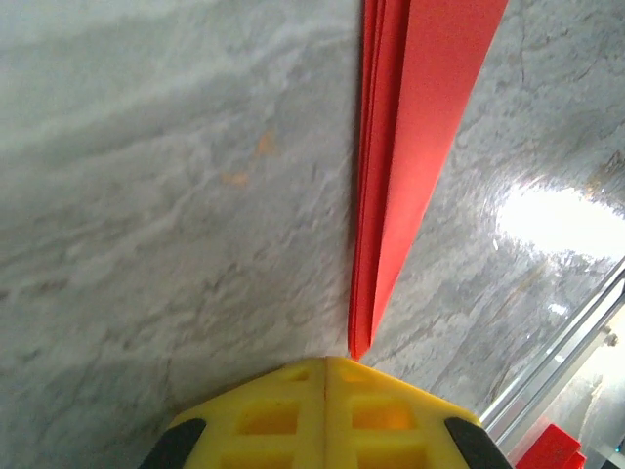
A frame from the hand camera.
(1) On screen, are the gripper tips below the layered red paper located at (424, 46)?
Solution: Yes
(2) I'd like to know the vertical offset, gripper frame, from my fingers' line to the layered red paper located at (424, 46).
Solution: Up by 73 millimetres
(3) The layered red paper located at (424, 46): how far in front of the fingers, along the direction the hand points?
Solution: 14 millimetres
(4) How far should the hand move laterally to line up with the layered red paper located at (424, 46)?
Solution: Right by 19 millimetres
